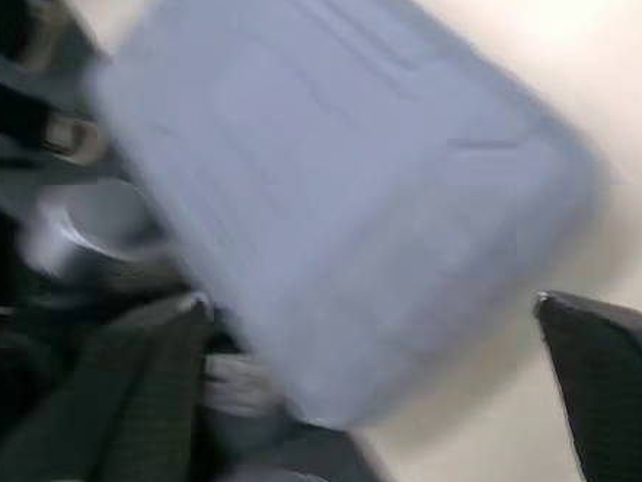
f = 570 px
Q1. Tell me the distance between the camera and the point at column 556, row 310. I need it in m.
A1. 0.093

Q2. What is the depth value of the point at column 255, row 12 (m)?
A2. 0.220

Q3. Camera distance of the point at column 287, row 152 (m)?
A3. 0.192

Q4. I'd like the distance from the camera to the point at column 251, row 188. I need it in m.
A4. 0.195

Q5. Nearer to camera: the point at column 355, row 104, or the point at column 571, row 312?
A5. point at column 571, row 312

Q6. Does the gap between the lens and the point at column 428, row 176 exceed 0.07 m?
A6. yep

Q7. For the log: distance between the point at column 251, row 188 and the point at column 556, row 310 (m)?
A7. 0.123

